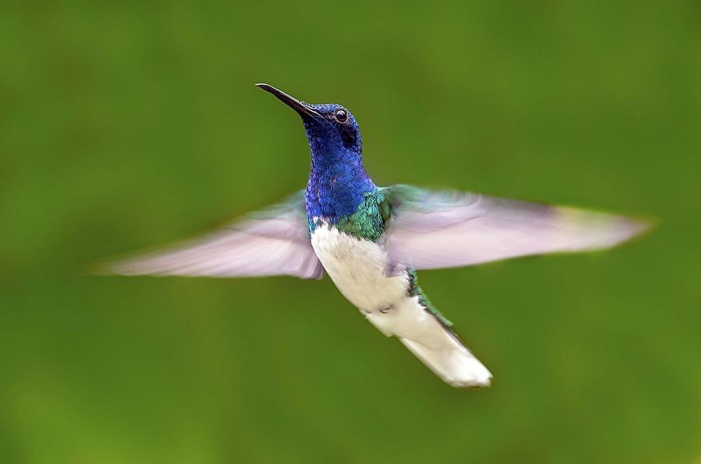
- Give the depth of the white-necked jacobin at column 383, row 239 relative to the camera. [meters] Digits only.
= 0.364
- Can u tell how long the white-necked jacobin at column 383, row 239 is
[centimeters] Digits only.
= 15.8
